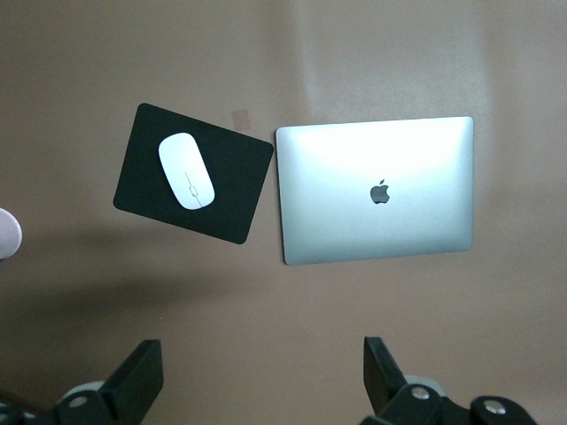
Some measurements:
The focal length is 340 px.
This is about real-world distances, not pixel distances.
The spot at (139,235) lies at a distance from the spot at (451,19) of about 566 mm.
Judging by eye, the spot at (266,247) is 535 mm from the camera.
From the camera's viewpoint, the closer of the spot at (461,40) and the spot at (85,407) is the spot at (85,407).
Between the spot at (147,49) and the spot at (461,40), the distance is 458 mm.
Seen from the camera, the spot at (139,235) lies at a depth of 521 mm.
